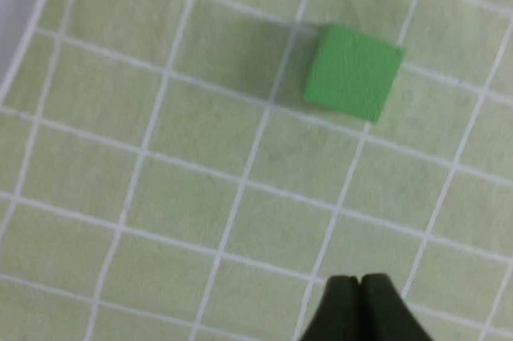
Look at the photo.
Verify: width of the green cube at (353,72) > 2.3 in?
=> no
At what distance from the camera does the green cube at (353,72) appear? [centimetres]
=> 22.7 cm, roughly.
